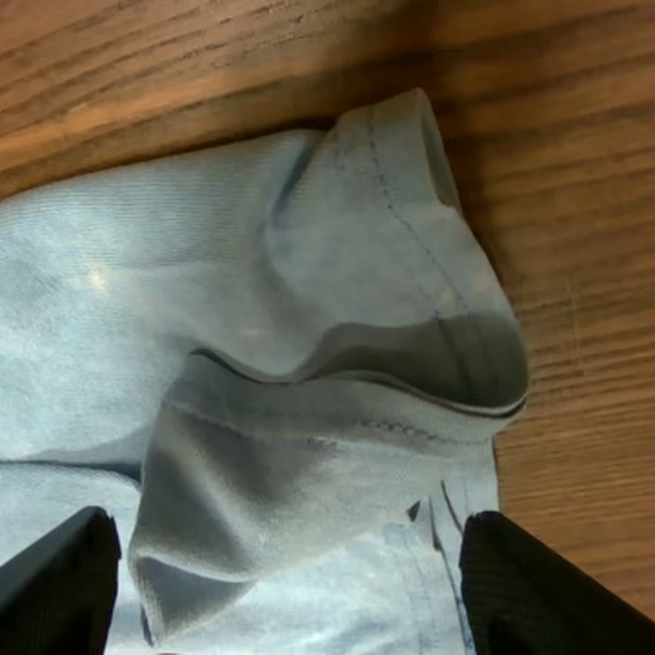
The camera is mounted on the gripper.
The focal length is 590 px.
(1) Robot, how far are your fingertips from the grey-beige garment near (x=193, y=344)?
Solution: The fingertips are 7.0 cm from the grey-beige garment.
